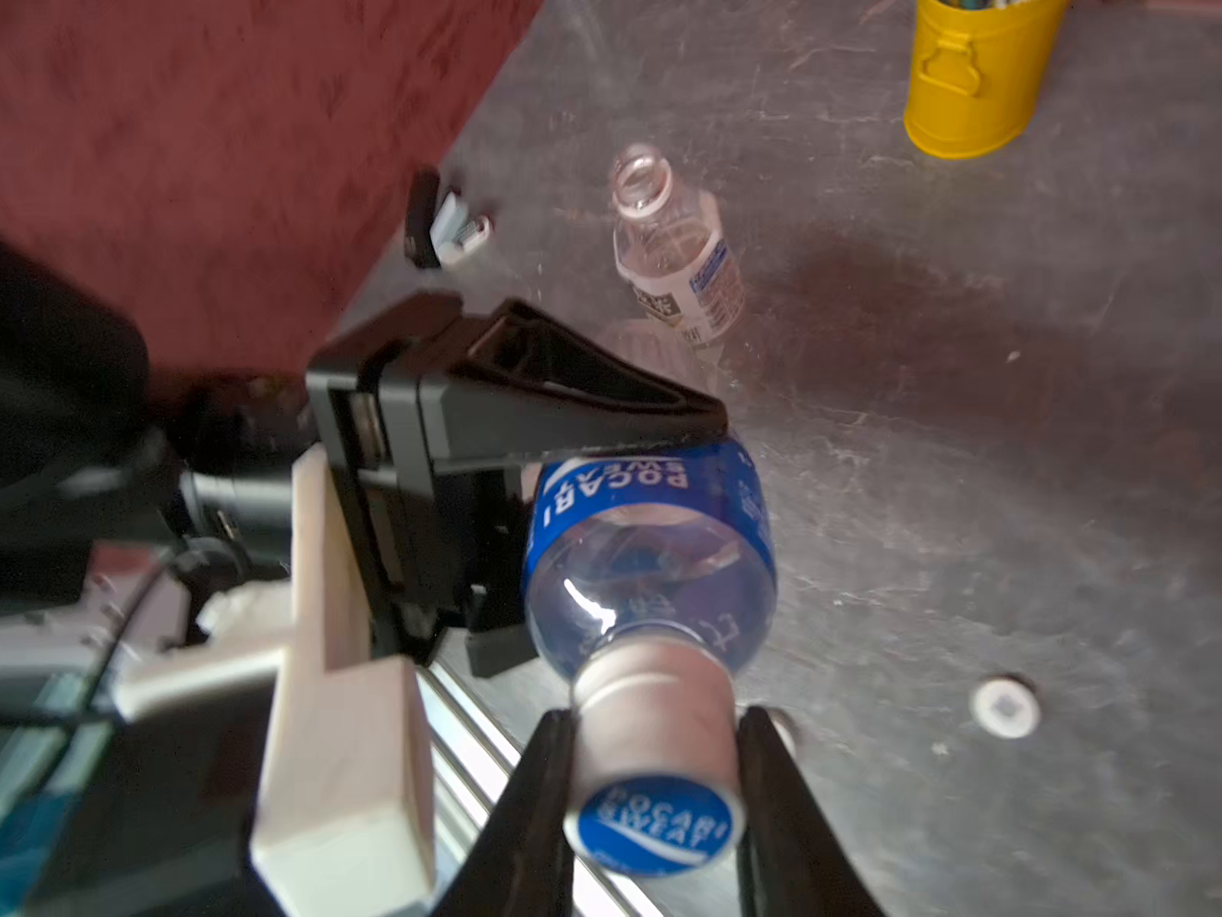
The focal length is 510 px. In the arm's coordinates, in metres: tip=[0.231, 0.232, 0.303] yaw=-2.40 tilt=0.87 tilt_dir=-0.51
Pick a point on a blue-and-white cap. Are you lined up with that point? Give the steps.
Blue-and-white cap: at (653, 794)
Spot straight below the gripper: (656, 742)
Error right in the image: about 0.005 m
Error up in the image: about -0.003 m
Image right, in the arm's axes = (cos(yaw), sin(yaw)) = (cos(-2.40), sin(-2.40)) = (-0.737, -0.675)
Image up, in the arm's axes = (-sin(yaw), cos(yaw)) = (0.675, -0.737)
Move = error right * image right + error up * image up = 0.005 * (-0.737, -0.675) + (-0.003) * (0.675, -0.737) = (-0.006, -0.001) m
New position = tip + move = (0.231, 0.232) + (-0.006, -0.001) = (0.225, 0.231) m
Distance to move = sqrt((-0.006)^2 + (-0.001)^2) = 0.006 m
Lined up (within 0.02 m)? 0.006 < 0.02, so yes
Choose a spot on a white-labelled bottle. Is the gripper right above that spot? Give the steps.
White-labelled bottle: at (677, 254)
Spot straight below the gripper: (656, 742)
Error right in the image: about -0.030 m, after correcting for the viewing angle (in raw pixels, the point is right of the landing spot)
Error up in the image: about 0.195 m
Image right, in the arm's axes = (cos(yaw), sin(yaw)) = (cos(-2.40), sin(-2.40)) = (-0.737, -0.675)
Image up, in the arm's axes = (-sin(yaw), cos(yaw)) = (0.675, -0.737)
Move = error right * image right + error up * image up = -0.030 * (-0.737, -0.675) + 0.195 * (0.675, -0.737) = (0.154, -0.123) m
New position = tip + move = (0.231, 0.232) + (0.154, -0.123) = (0.385, 0.109) m
Distance to move = sqrt(0.154^2 + (-0.123)^2) = 0.197 m
Lined up (within 0.02 m)? 0.197 >= 0.02, so no
